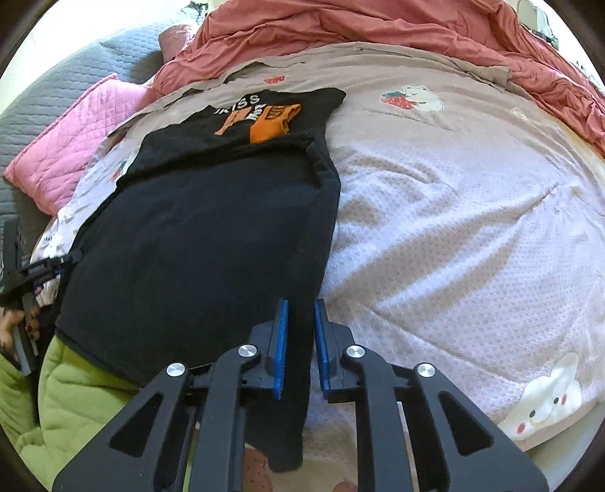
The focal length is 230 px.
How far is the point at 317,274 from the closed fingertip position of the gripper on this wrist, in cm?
2.4

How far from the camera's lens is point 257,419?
0.101 metres

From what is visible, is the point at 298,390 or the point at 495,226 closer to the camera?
the point at 298,390

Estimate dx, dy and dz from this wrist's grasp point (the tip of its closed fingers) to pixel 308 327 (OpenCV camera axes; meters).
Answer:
(0.003, 0.005, -0.012)

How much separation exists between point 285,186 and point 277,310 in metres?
0.122

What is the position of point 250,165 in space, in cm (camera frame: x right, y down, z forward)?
(-5.4, -8.9, 23.3)

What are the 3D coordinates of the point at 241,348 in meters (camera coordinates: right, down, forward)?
(-0.022, 0.037, 0.078)

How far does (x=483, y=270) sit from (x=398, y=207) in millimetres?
77

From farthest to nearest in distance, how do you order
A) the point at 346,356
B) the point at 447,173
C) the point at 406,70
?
the point at 406,70 → the point at 447,173 → the point at 346,356

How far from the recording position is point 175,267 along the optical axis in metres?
0.169

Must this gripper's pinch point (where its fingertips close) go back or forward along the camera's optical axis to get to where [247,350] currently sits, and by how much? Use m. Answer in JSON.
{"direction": "back", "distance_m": 0.052}

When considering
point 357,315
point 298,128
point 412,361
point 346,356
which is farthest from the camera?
point 298,128

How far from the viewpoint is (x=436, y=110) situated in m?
0.232

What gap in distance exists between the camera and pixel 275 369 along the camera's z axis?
0.073m

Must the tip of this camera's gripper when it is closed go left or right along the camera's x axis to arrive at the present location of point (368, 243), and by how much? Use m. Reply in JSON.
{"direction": "right", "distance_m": 0.043}

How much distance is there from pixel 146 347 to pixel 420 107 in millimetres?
401

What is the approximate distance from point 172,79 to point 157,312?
2.755 ft

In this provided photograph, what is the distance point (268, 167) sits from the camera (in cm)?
22.2

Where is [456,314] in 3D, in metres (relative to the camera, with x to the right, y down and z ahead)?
(0.090, 0.038, 0.109)

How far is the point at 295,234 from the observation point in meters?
0.155

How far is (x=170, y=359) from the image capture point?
0.130 m

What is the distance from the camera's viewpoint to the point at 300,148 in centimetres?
22.3

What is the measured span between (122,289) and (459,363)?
271mm

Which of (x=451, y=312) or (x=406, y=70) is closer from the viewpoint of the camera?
(x=451, y=312)

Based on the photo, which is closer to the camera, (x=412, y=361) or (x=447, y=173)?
(x=412, y=361)

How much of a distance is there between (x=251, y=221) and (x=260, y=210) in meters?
0.012

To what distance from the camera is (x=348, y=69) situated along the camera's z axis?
0.367 metres
